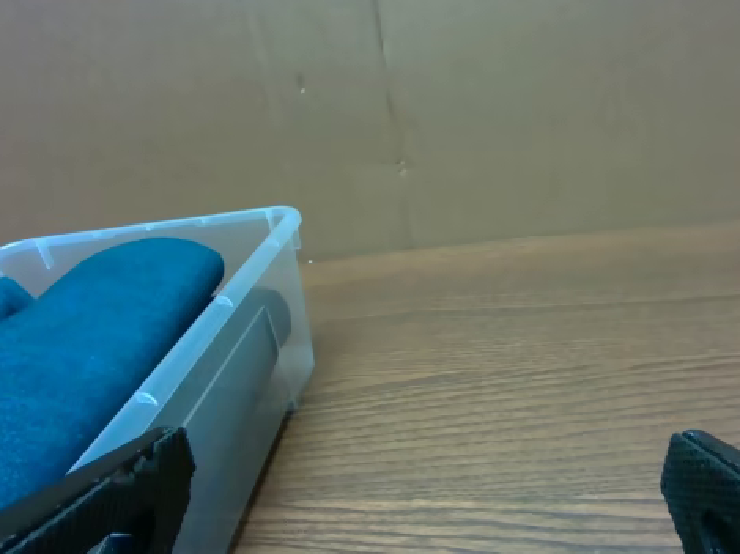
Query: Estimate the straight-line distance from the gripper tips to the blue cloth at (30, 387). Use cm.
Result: 23.1 cm.
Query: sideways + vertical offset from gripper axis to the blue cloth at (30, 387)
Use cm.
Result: Left: 18.4 cm, then down: 7.6 cm.
